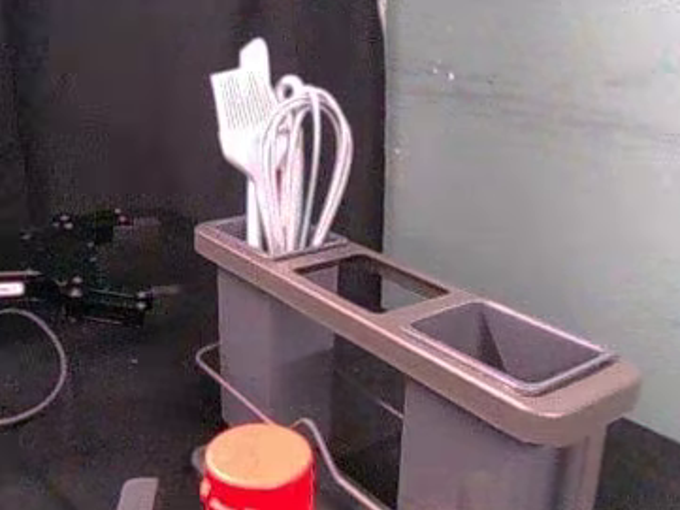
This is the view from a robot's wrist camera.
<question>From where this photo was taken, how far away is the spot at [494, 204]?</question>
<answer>94.6 cm</answer>
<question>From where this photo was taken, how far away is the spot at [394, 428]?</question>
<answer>54.7 cm</answer>
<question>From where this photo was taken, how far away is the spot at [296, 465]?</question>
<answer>19.1 cm</answer>
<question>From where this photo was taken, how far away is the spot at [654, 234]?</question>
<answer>81.1 cm</answer>
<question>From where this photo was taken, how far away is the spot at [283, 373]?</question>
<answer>39.3 cm</answer>
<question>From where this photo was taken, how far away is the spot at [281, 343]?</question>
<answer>38.6 cm</answer>
